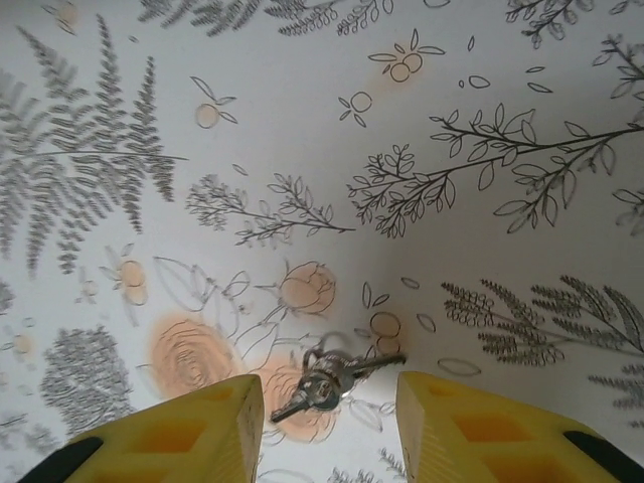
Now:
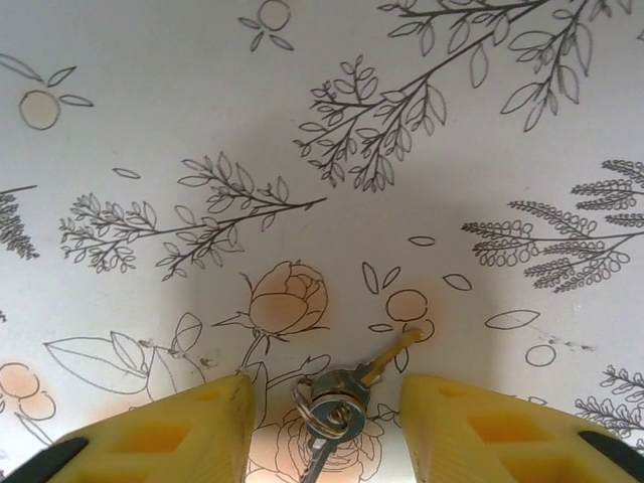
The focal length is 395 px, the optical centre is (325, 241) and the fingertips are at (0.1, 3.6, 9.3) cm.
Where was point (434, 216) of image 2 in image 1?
[423, 268]
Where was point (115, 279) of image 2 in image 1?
[209, 232]
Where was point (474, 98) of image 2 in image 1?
[477, 197]
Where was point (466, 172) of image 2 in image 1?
[456, 246]
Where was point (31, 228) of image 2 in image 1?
[175, 183]
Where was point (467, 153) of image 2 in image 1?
[461, 233]
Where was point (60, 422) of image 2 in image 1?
[146, 311]
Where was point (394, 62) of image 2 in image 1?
[429, 156]
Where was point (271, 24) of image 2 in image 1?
[357, 107]
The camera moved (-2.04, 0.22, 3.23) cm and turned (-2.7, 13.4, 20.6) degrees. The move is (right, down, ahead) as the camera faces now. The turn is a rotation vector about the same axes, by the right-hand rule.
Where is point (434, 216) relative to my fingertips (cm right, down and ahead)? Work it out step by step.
Match in image 1: (423, 268)
Lens distortion: small
With the camera's turn undone = (423, 268) rotated by (2.7, -13.4, -20.6) degrees = (330, 230)
Parallax in x = 330 - 434 = -104 px
Pixels from centre = 330 - 325 = 5 px
Depth = (focal length * move right - pixels from centre * move ahead) / parallax = (395 * (-2.04) - 5 * 3.23) / (-104) = (-805.8 - 16.15) / (-104) = -821.95 / (-104) = 7.9 cm
Right of the camera = (x - centre x) * depth / focal length = (434 - 325) * 7.9 / 395 = 2.2 cm
Down from the camera = (y - centre y) * depth / focal length = (216 - 241) * 7.9 / 395 = -0.5 cm
Offset = (right, down, depth) - fingertips = (2.2, -0.5, 7.9) - (0.1, 3.6, 9.3) = (2.1, -4.1, -1.4) cm
Would the fingertips close on that exact spot? no
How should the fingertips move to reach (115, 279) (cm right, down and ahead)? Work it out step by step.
Match in image 1: (209, 232)
Lens distortion: small, but the parallax is too slight for a reliable depth
Estimated depth ≈ 8.9 cm
Right of the camera = (x - centre x) * depth / focal length = (115 - 325) * 8.9 / 395 = -4.7 cm
Down from the camera = (y - centre y) * depth / focal length = (279 - 241) * 8.9 / 395 = 0.9 cm
Offset = (right, down, depth) - fingertips = (-4.7, 0.9, 8.9) - (0.1, 3.6, 9.3) = (-4.8, -2.7, -0.4) cm
Would the fingertips close on that exact spot? no
